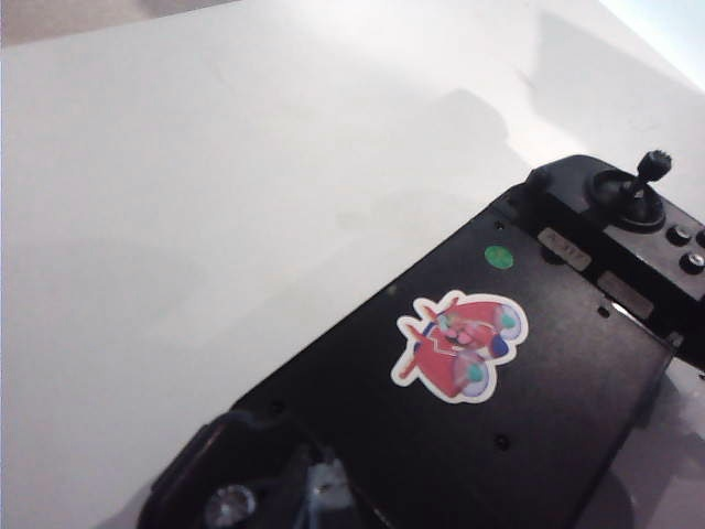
**Question:** How far to go forward till I'm level with the remote control near column 474, row 386?
(1) 1.5 centimeters
(2) 4.6 centimeters
(3) 3.1 centimeters
(4) 2.1 centimeters
**Answer:** 2

**Question:** Left or right: which way must the jaws travel to line up with the remote control near column 474, row 386?
(1) left
(2) right
**Answer:** 2

**Question:** How far does the TCP still need to travel forward to reach the level of the red cartoon sticker near column 459, row 345?
(1) 12.3 centimeters
(2) 2.6 centimeters
(3) 5.7 centimeters
**Answer:** 3

**Question:** How far should the hand move laterally to line up with the red cartoon sticker near column 459, row 345?
(1) right 3.8 centimeters
(2) left 3.8 centimeters
**Answer:** 1

